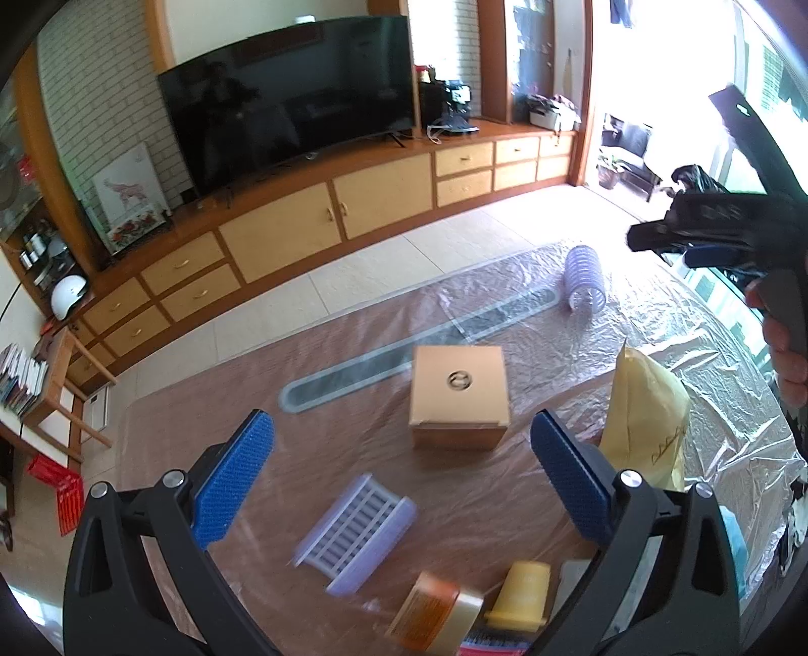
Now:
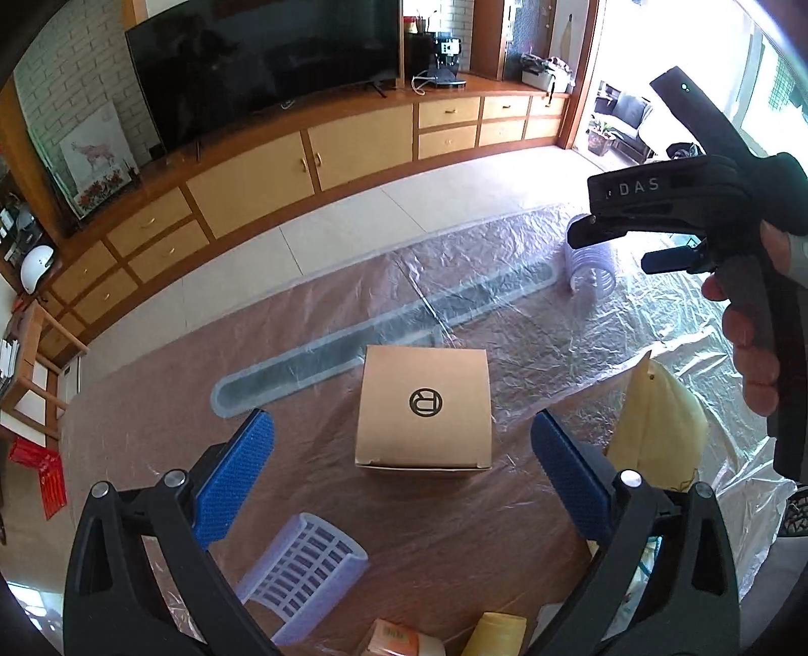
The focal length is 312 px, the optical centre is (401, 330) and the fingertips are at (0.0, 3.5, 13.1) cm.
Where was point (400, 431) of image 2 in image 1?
[441, 401]
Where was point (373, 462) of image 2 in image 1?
[423, 422]
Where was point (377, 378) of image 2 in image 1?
[423, 368]
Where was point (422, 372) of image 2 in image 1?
[456, 362]
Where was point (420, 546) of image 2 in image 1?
[457, 508]
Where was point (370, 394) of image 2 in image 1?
[420, 378]
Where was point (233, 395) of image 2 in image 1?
[300, 396]
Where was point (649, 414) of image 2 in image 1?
[631, 386]
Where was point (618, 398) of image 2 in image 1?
[611, 386]
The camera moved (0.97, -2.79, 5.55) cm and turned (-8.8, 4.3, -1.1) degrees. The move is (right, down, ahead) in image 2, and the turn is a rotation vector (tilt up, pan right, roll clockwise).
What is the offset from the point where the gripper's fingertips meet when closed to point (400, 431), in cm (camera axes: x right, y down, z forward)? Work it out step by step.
In image 1: (441, 401)
Lens distortion: small
Without the rotation = (441, 401) rotated by (8.8, -4.3, 1.1) degrees = (416, 352)
Disparity in y = 352 − 431 = -79 px
Pixels from centre = 352 − 330 = 22 px
Depth = (focal length × move down − pixels from centre × move ahead) / disparity = (312 × (-2.79) − 22 × 5.55) / (-79) = (-870.48 − 122.1) / (-79) = -992.58 / (-79) = 12.6 cm
Right of the camera = (x − centre x) × depth / focal length = (400 − 401) × 12.6 / 312 = 0.0 cm
Down from the camera = (y − centre y) × depth / focal length = (431 − 330) × 12.6 / 312 = 4.1 cm
From the fingertips = (right, down, depth) − fingertips = (0.0, 4.1, 12.6) − (0.0, 3.5, 13.1) = (0.0, 0.6, -0.5) cm
Between the fingers? yes
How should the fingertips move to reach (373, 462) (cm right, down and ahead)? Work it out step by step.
In image 1: (423, 422)
Lens distortion: small
Without the rotation = (423, 422) rotated by (8.8, -4.3, 1.1) degrees = (398, 372)
Disparity in y = 372 − 462 = -90 px
Pixels from centre = 372 − 330 = 42 px
Depth = (focal length × move down − pixels from centre × move ahead) / disparity = (312 × (-2.79) − 42 × 5.55) / (-90) = (-870.48 − 233.1) / (-90) = -1103.58 / (-90) = 12.3 cm
Right of the camera ≈ -1.2 cm
Down from the camera ≈ 5.5 cm
From the fingertips = (right, down, depth) − fingertips = (-1.2, 5.5, 12.3) − (0.0, 3.5, 13.1) = (-1.2, 2.0, -0.8) cm
Between the fingers? maybe
